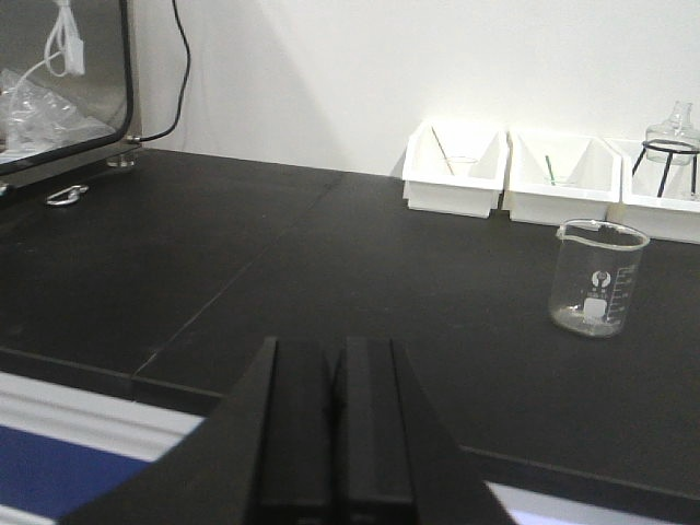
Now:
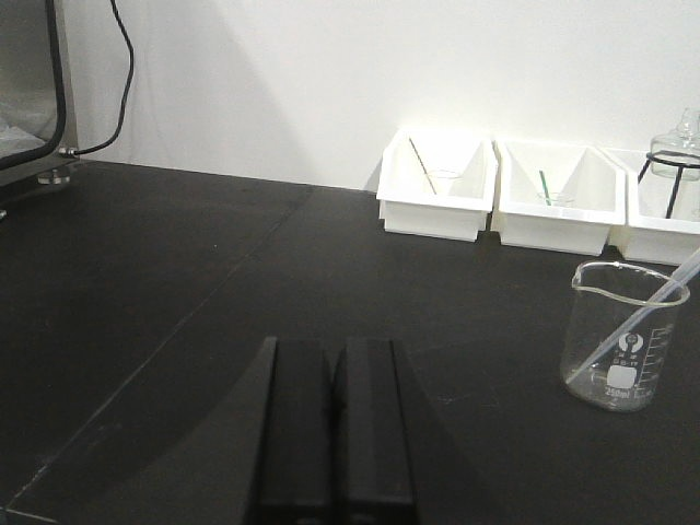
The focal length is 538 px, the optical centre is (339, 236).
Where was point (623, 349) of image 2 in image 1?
[595, 284]
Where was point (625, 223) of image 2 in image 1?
[619, 201]
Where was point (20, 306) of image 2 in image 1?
[115, 254]
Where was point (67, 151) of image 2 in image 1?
[133, 138]
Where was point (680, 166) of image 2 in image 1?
[670, 152]
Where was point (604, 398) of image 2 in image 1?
[581, 326]
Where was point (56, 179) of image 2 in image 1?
[123, 163]
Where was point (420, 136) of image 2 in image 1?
[442, 127]
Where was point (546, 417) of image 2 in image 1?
[533, 338]
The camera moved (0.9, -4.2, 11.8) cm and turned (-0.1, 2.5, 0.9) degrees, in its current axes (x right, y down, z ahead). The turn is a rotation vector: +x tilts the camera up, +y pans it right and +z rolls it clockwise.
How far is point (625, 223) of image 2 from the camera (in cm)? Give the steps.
Same point in image 1: (619, 201)
Lens distortion: small
With the camera's turn undone = (619, 201) rotated by (0.1, -2.5, -0.9) degrees = (589, 197)
Parallax in x = 589 - 625 = -36 px
Pixels from centre = 589 - 339 = 250 px
Depth = (focal length * move right - pixels from centre * move ahead) / parallax = (538 * 0.9 - 250 * 11.8) / (-36) = (484.2 - 2950) / (-36) = -2465.8 / (-36) = 68.5 cm
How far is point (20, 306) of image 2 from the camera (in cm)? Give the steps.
Same point in image 1: (115, 254)
Lens distortion: small
With the camera's turn undone = (115, 254) rotated by (0.1, -2.5, -0.9) degrees = (87, 257)
Parallax in x = 87 - 20 = 67 px
Pixels from centre = 87 - 339 = -252 px
Depth = (focal length * move right - pixels from centre * move ahead) / parallax = (538 * 0.9 - (-252) * 11.8) / 67 = (484.2 - (-2973.6)) / 67 = 3457.8 / 67 = 51.6 cm
